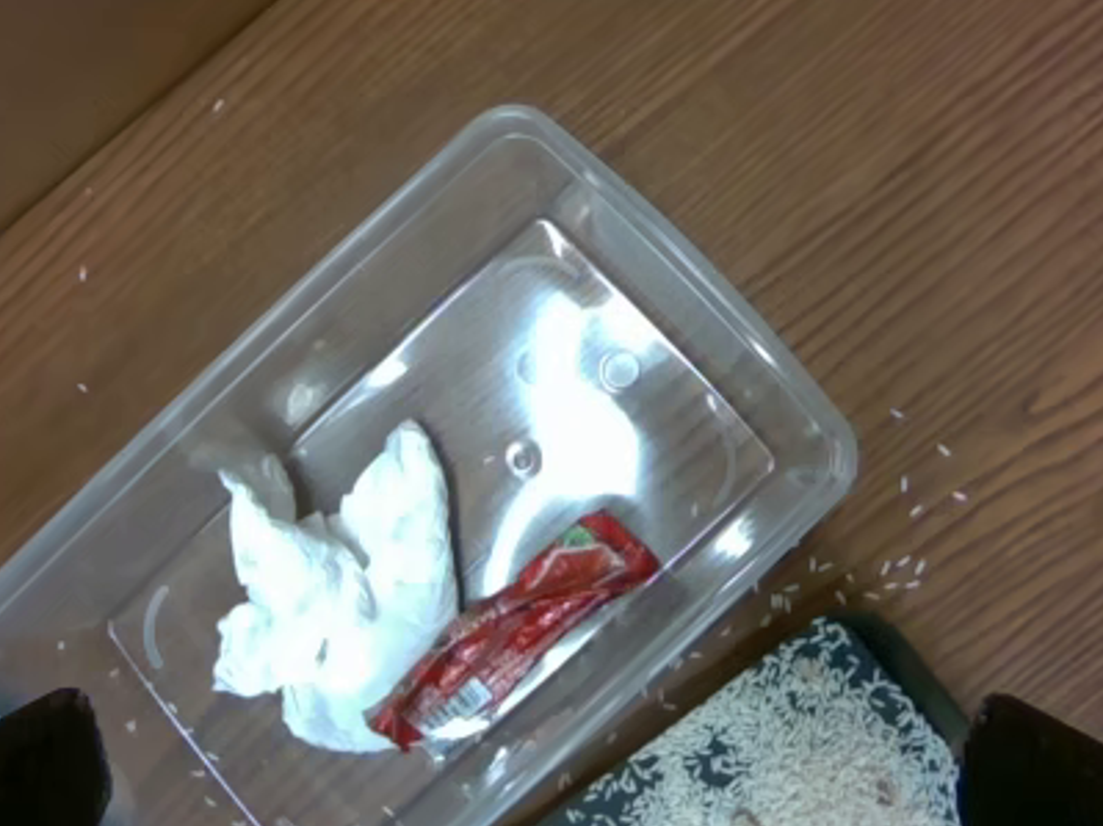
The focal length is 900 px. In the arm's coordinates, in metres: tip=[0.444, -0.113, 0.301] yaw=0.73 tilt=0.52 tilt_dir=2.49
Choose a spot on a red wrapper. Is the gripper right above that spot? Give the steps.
Red wrapper: at (595, 564)
Going straight down, the gripper lands at: (606, 548)
Error right in the picture ≈ -0.005 m
Error up in the picture ≈ -0.007 m
Picture right, in the arm's axes = (cos(yaw), sin(yaw)) = (cos(0.73), sin(0.73)) = (0.745, 0.667)
Picture up, in the arm's axes = (-sin(yaw), cos(yaw)) = (-0.667, 0.745)
Move = error right · picture right + error up · picture up = -0.005 · (0.745, 0.667) + (-0.007) · (-0.667, 0.745) = (0.001, -0.009) m
Goal = tip + move = (0.444, -0.113) + (0.001, -0.009) = (0.445, -0.122) m
Distance to move = √(0.001² + (-0.009)²) = 0.009 m
Lined up (within 0.02 m)? 0.009 < 0.02, so yes
